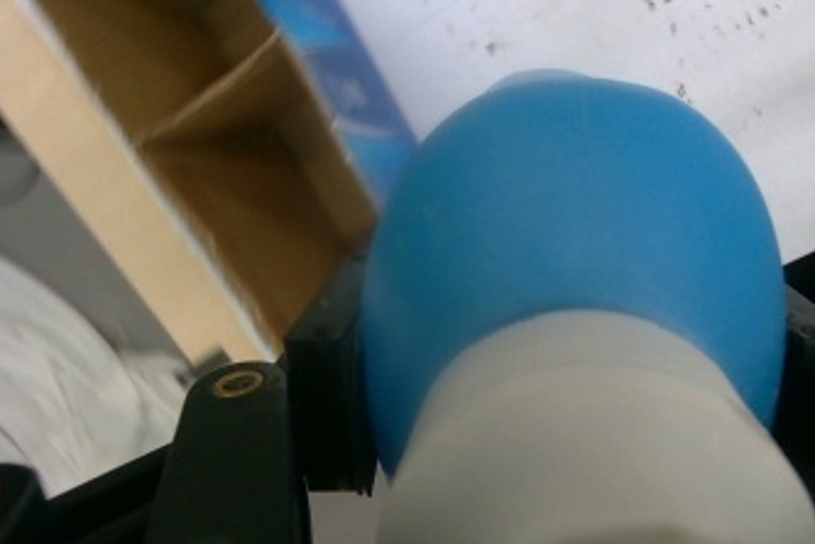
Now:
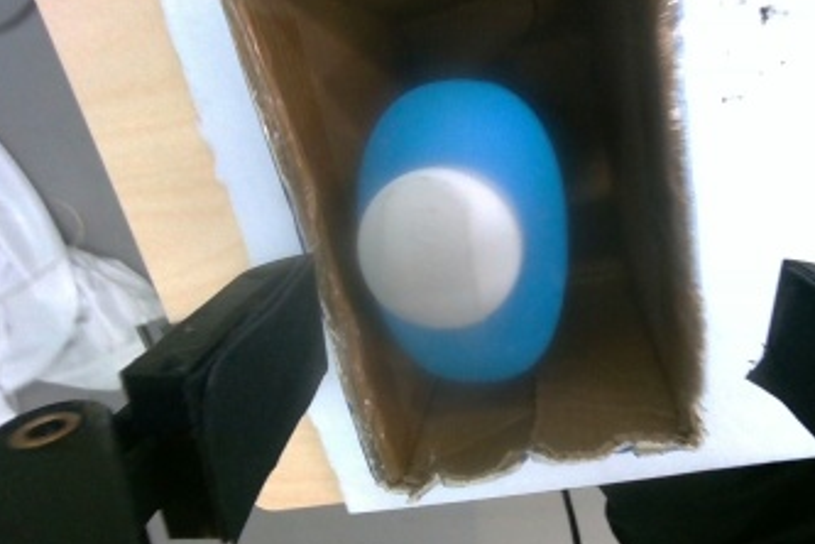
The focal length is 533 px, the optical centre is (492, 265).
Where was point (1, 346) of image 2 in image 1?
[87, 451]
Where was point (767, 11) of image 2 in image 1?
[492, 46]
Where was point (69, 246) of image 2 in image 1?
[119, 351]
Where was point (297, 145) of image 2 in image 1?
[198, 221]
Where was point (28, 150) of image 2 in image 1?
[66, 284]
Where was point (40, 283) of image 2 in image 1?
[105, 389]
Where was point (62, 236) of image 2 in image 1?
[111, 345]
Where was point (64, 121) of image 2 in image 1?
[88, 251]
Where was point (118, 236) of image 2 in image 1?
[151, 328]
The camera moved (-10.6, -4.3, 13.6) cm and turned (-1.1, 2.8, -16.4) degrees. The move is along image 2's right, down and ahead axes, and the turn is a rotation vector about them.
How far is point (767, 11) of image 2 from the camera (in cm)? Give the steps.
In image 1: (492, 46)
Lens distortion: small
Corrected for the turn = (492, 46) rotated by (1.1, -2.8, 16.4) degrees = (530, 40)
Parallax in x = 530 − 767 = -237 px
Pixels from centre = 530 − 492 = 38 px
Depth = (focal length × move right − pixels from centre × move ahead) / parallax = (533 × (-10.6) − 38 × 13.6) / (-237) = (-5649.8 − 516.8) / (-237) = -6166.6 / (-237) = 26.0 cm
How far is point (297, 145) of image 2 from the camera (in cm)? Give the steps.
In image 1: (198, 221)
Lens distortion: small
Corrected for the turn = (198, 221) rotated by (1.1, -2.8, 16.4) degrees = (189, 122)
Parallax in x = 189 − 297 = -108 px
Pixels from centre = 189 − 492 = -303 px
Depth = (focal length × move right − pixels from centre × move ahead) / parallax = (533 × (-10.6) − (-303) × 13.6) / (-108) = (-5649.8 − (-4120.8)) / (-108) = -1529 / (-108) = 14.2 cm
